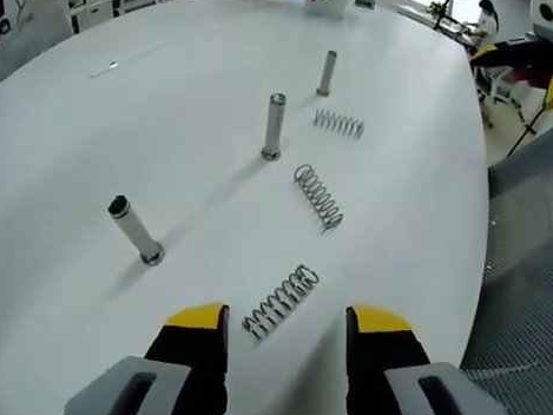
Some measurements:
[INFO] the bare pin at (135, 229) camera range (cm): 12
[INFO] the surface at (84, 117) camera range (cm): 23
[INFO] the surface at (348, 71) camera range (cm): 34
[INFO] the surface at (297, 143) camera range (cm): 23
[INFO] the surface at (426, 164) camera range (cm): 23
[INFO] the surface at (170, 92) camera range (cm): 26
